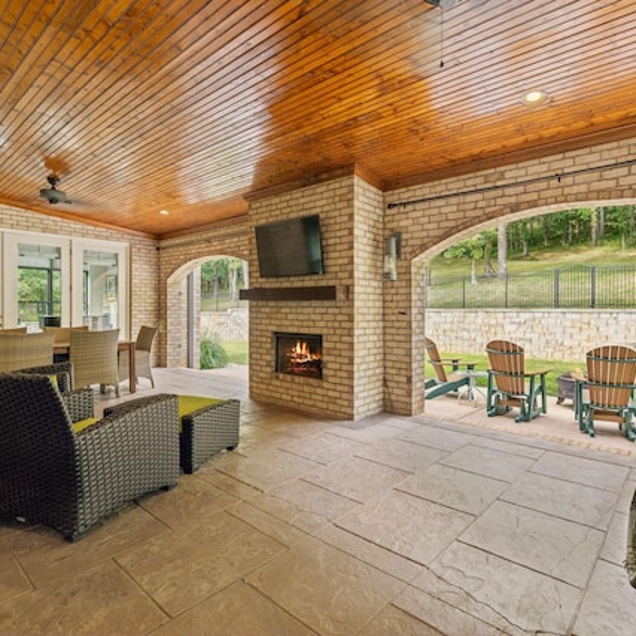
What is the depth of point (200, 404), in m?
3.352
